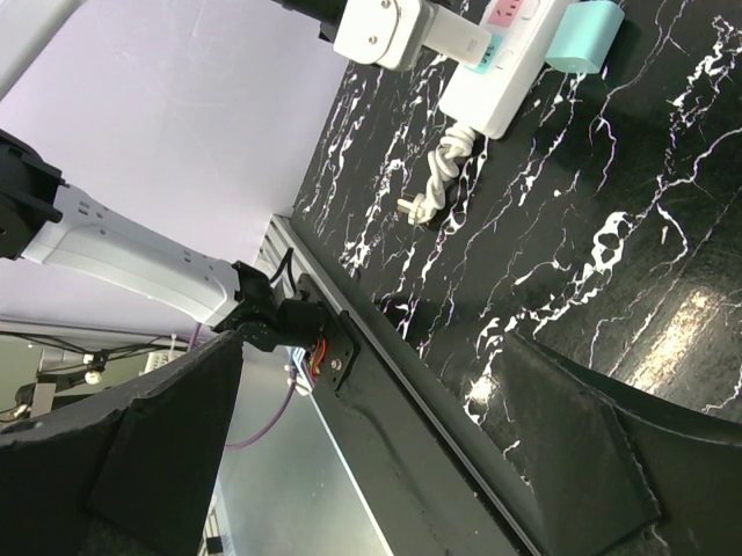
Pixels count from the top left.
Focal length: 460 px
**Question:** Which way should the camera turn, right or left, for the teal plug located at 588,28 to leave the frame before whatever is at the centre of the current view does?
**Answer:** left

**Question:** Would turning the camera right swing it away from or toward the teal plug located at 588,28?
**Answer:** toward

